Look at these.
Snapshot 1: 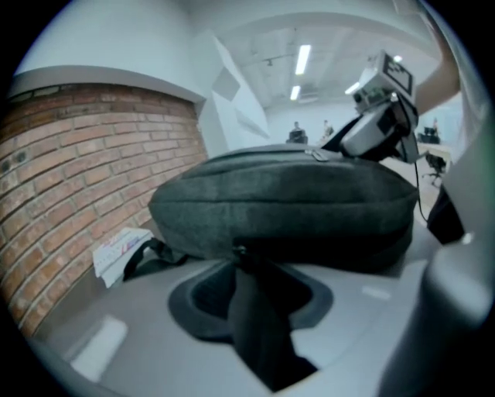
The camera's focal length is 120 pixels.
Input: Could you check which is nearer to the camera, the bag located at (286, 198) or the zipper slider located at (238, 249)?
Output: The bag.
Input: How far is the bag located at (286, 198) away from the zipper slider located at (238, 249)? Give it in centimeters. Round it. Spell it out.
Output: Seven centimetres.
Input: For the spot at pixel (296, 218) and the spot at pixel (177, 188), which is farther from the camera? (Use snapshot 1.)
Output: The spot at pixel (177, 188).
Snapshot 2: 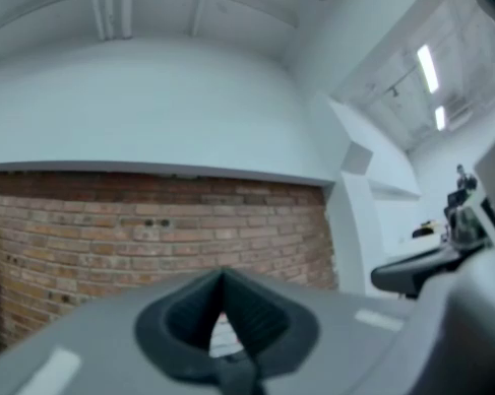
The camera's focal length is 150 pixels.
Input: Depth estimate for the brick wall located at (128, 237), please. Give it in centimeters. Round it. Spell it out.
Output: Fifty-one centimetres.
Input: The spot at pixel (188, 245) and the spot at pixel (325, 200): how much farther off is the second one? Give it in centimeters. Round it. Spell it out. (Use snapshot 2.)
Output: Fifty centimetres.
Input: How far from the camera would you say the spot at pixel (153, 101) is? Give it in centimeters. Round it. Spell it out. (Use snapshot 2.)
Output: Sixty-two centimetres.
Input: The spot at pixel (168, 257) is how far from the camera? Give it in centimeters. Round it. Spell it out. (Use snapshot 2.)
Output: Fifty-six centimetres.
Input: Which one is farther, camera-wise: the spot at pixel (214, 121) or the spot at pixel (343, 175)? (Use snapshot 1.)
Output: The spot at pixel (214, 121).
